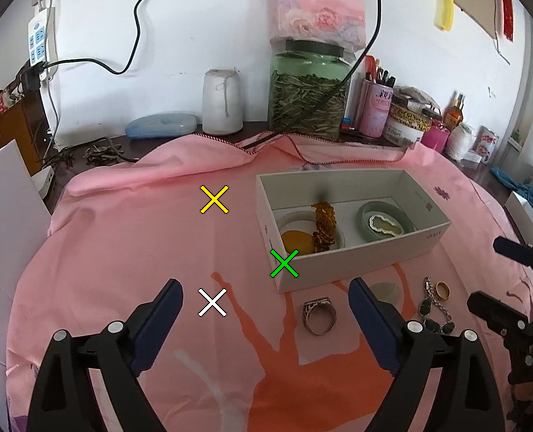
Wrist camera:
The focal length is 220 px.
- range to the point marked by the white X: 15.7 centimetres
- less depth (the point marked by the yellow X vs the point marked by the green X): the point marked by the green X
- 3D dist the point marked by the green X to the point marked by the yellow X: 13.2 centimetres
